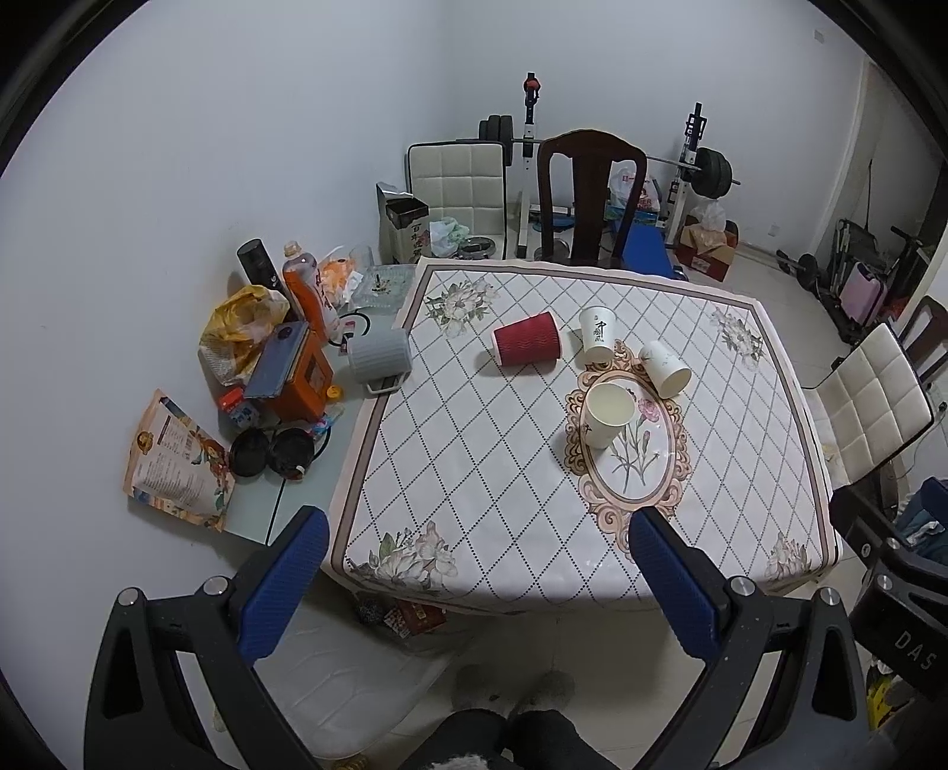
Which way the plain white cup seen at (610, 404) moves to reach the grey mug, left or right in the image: left.
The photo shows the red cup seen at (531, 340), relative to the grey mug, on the right.
